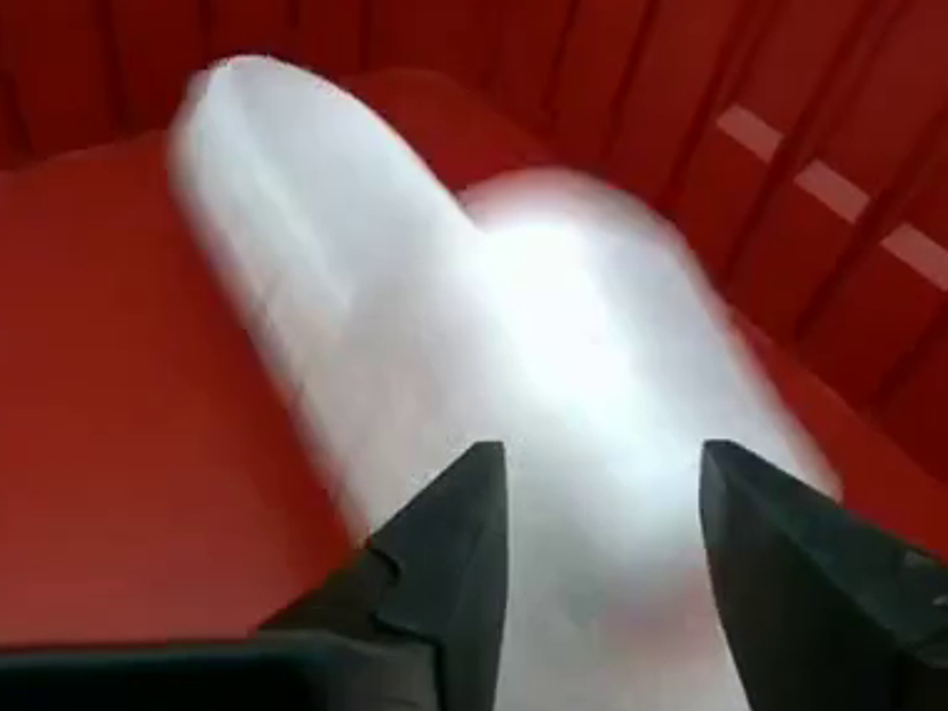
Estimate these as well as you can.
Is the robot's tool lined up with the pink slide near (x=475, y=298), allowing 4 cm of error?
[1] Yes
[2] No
[1]
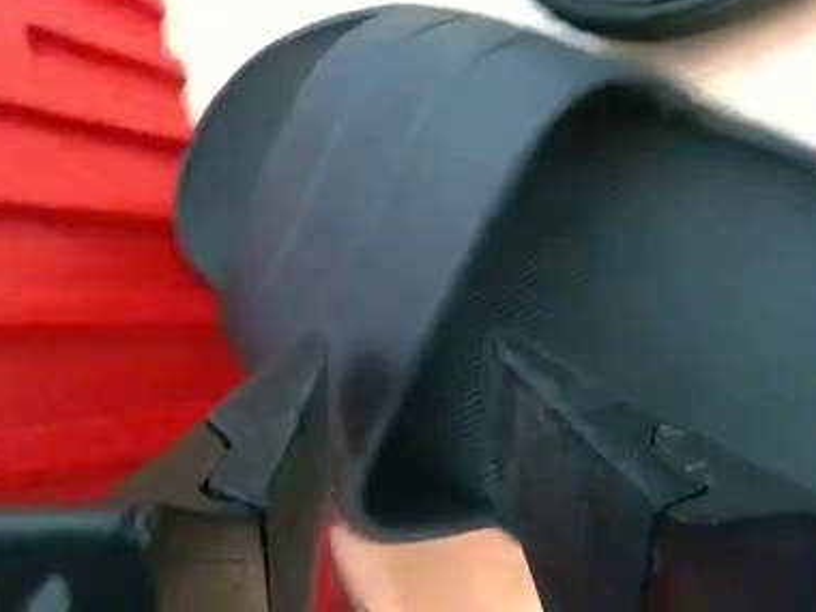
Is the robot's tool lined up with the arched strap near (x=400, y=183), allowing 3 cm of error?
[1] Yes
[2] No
[1]
